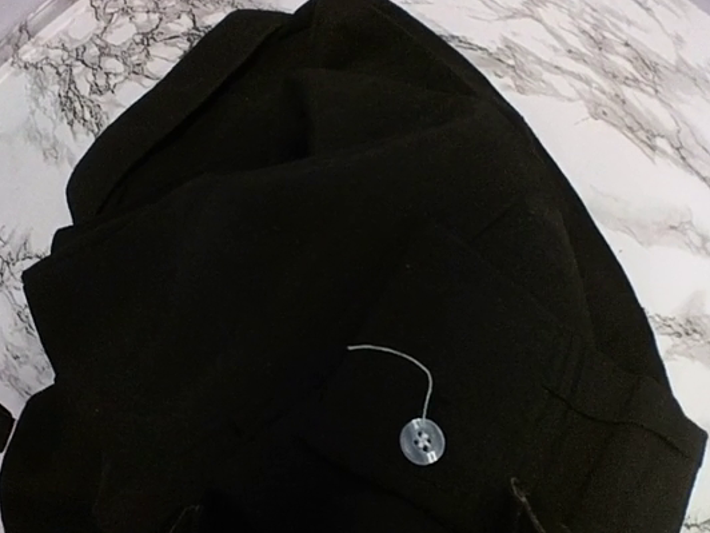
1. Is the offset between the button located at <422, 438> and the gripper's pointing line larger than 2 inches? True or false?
False.
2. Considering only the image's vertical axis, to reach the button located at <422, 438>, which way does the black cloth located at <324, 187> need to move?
Down.
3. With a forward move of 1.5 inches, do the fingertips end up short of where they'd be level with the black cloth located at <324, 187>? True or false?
True.
